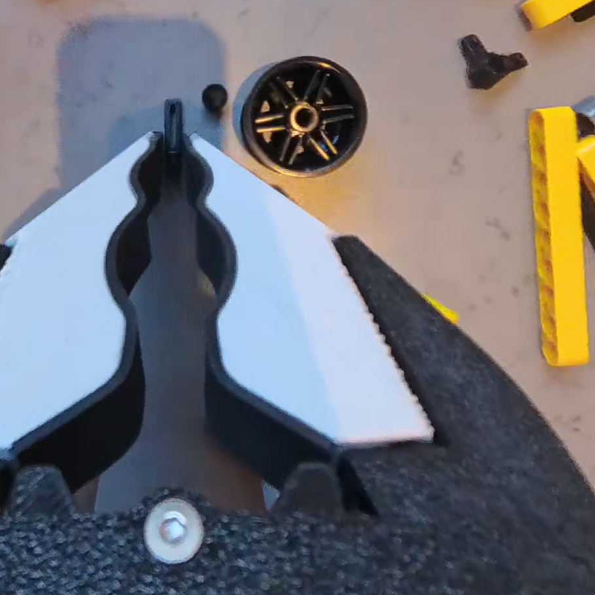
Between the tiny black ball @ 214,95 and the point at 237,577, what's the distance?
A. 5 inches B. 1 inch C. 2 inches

A

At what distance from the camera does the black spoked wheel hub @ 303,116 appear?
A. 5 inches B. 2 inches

A

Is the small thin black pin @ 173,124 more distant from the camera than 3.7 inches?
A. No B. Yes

B

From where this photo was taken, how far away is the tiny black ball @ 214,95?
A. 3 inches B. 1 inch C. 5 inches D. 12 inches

C

